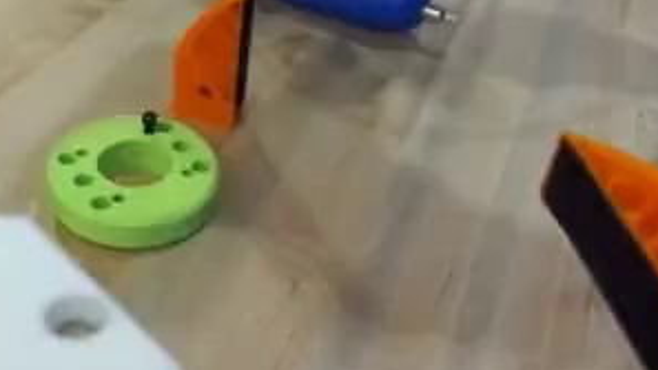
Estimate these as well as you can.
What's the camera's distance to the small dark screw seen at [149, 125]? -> 0.420 m
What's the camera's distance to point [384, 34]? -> 0.585 m
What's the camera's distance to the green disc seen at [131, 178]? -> 0.419 m
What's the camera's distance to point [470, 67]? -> 0.567 m
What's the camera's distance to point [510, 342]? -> 0.386 m
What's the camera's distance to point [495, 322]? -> 0.394 m
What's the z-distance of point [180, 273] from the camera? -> 0.380 m
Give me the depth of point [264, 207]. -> 0.425 m
